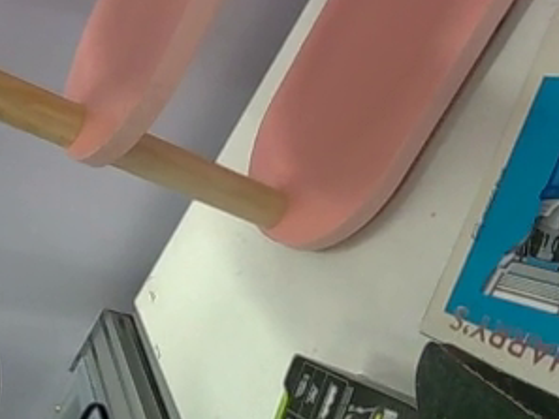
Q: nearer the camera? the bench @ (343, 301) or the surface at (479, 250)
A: The surface at (479, 250) is the nearer one.
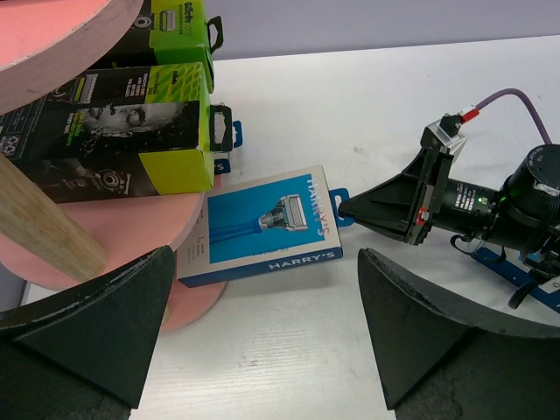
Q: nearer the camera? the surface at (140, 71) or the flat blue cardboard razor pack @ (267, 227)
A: The surface at (140, 71) is the nearer one.
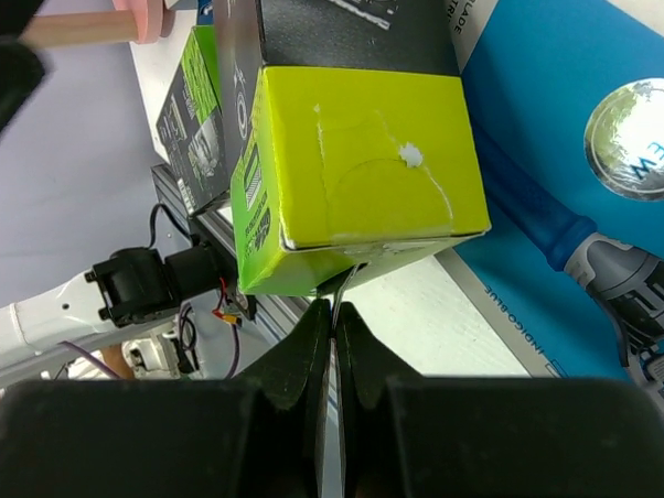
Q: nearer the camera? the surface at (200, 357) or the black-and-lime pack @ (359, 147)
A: The black-and-lime pack @ (359, 147) is the nearer one.
